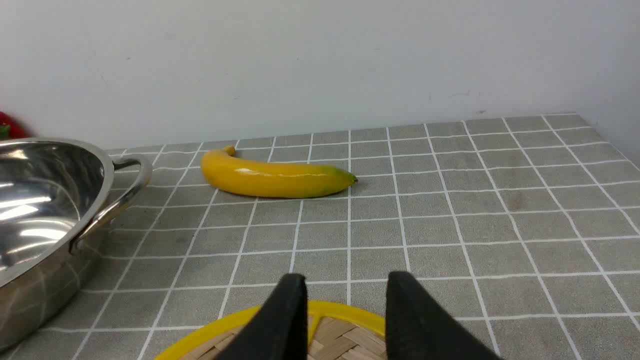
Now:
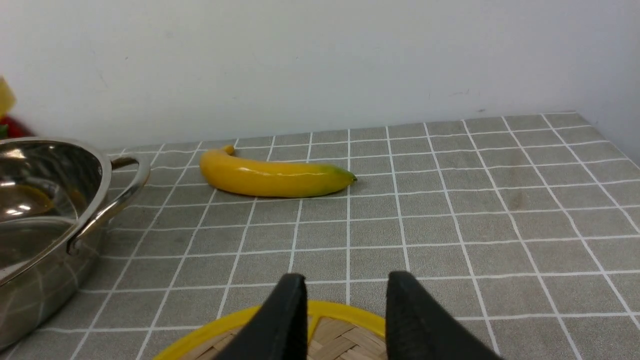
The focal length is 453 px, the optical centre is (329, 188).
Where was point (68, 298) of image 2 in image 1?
[70, 298]
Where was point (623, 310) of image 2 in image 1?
[622, 310]
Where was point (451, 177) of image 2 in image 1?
[451, 178]
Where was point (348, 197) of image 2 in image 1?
[349, 197]
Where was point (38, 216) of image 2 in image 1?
[39, 217]
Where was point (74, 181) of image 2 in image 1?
[76, 182]
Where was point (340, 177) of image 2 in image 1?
[341, 178]
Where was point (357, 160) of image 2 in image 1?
[357, 161]
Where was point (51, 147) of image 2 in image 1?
[53, 147]
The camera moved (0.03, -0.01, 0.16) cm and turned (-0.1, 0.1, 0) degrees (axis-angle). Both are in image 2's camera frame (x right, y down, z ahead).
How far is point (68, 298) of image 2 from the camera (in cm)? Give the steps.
Match in image 1: (70, 298)
Lens distortion: small
Corrected for the turn = (70, 298) rotated by (0.1, -0.1, 0) degrees = (69, 297)
Parallax in x = 69 − 68 = 1 px, too small to triangulate
Depth by eye ≈ 35.9 cm
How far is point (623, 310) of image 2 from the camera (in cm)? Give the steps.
Match in image 1: (622, 310)
Lens distortion: small
Corrected for the turn = (622, 310) rotated by (0.1, -0.1, 0) degrees = (621, 309)
Parallax in x = 621 − 623 = -2 px, too small to triangulate
Depth by eye ≈ 29.6 cm
